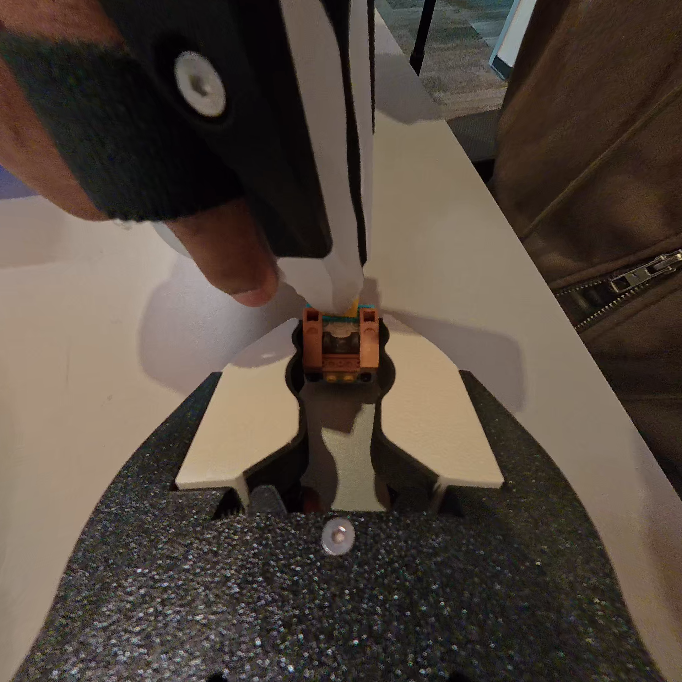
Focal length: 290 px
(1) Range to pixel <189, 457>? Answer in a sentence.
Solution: The estimated depth of pixel <189, 457> from the camera is 3 inches.
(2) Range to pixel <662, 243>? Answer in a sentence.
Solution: The estimated depth of pixel <662, 243> from the camera is 6 inches.
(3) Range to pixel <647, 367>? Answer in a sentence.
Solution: The estimated depth of pixel <647, 367> from the camera is 7 inches.
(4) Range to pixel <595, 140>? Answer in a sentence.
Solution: The estimated depth of pixel <595, 140> from the camera is 7 inches.
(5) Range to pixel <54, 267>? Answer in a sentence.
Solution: The estimated depth of pixel <54, 267> from the camera is 7 inches.
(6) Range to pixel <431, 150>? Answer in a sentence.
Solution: The estimated depth of pixel <431, 150> from the camera is 9 inches.
